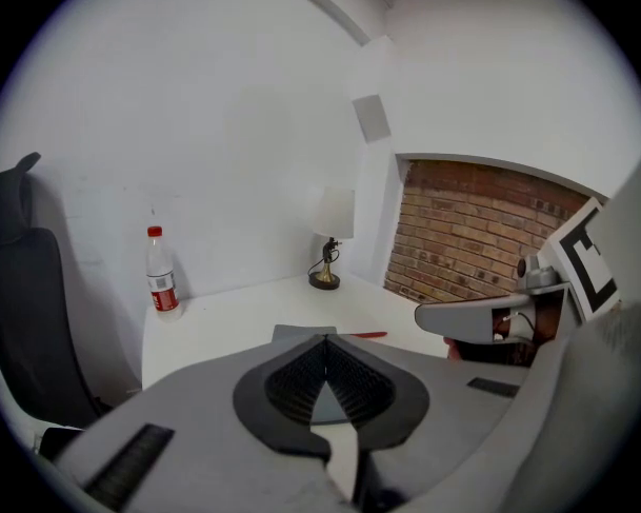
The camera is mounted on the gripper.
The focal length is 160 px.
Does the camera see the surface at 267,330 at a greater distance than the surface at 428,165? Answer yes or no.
No.
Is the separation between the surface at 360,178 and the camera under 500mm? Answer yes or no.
No.
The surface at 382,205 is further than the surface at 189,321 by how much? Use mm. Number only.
435
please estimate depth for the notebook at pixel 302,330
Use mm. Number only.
381
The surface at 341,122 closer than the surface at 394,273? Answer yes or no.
Yes.
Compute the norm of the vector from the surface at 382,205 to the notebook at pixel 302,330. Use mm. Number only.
692
